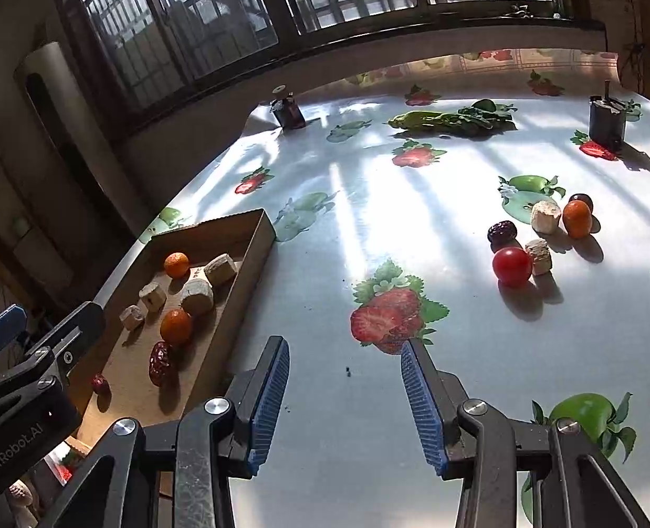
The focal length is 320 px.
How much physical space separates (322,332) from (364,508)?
0.139 meters

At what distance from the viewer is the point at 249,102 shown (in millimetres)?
1368

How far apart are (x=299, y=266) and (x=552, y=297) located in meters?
0.232

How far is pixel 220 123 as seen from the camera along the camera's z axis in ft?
4.859

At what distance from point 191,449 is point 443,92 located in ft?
2.272

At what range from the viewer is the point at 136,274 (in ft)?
1.281

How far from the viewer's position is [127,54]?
4.639ft

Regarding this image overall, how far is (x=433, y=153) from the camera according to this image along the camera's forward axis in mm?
396

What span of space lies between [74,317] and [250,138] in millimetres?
670

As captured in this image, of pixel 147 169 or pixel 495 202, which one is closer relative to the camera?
pixel 495 202

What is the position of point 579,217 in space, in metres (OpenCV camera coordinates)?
(0.214, -0.039, 0.208)

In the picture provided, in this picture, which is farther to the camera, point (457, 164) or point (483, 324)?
point (457, 164)

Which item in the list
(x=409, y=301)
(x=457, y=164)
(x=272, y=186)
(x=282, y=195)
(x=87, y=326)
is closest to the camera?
(x=87, y=326)

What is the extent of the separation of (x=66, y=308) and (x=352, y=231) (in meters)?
1.650

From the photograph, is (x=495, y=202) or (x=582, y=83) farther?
(x=582, y=83)

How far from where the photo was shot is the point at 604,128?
278 millimetres

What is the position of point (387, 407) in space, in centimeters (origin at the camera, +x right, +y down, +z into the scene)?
(3.9, 9.2, 19.0)

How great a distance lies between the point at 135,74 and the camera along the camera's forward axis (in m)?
1.545

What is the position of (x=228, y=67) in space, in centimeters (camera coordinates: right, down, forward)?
(-51.3, -100.9, 139.4)

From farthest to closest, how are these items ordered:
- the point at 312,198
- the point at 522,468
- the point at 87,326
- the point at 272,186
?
the point at 272,186
the point at 312,198
the point at 87,326
the point at 522,468

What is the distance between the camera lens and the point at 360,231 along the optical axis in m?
0.328

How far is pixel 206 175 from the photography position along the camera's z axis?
589mm

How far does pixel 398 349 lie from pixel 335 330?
55 mm
